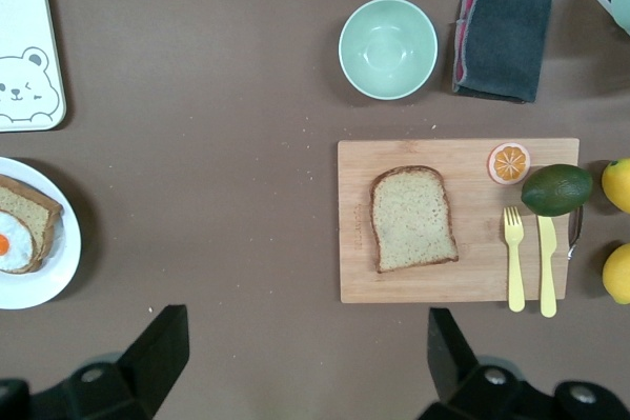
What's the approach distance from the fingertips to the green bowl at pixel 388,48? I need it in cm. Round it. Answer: 39
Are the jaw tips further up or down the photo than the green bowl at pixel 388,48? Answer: down
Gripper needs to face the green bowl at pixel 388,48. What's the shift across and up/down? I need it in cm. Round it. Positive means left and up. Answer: [-8, 17]
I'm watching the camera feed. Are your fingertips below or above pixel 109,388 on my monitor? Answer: above
